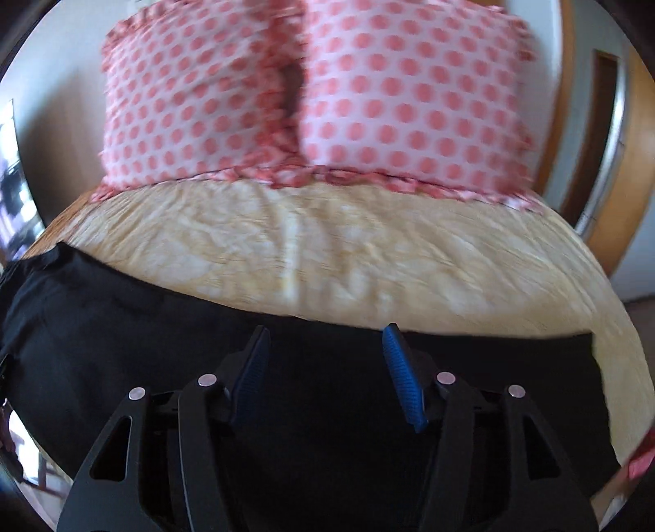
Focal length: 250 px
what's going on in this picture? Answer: a wide-angle view shows black gripper fingers over a black piece of fabric spread on a cream-covered bed, with two pink pillows at the far end.
Which would the camera see as farther away: the surface at 447,448 or the point at 123,327? Answer: the point at 123,327
How far off is the surface at 447,448 from the surface at 382,120? Answer: about 36.0 cm
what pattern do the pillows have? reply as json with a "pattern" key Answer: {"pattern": "polka dots"}
How far is the point at 123,327 located from the surface at 446,233? Answer: about 34.2 cm
Work out how far the surface at 241,174 is from the camera's viewpoint. Answer: about 36.2 cm
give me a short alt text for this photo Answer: a robot gripper reaches toward a dark cloth on a bed with two ruffled pillows.
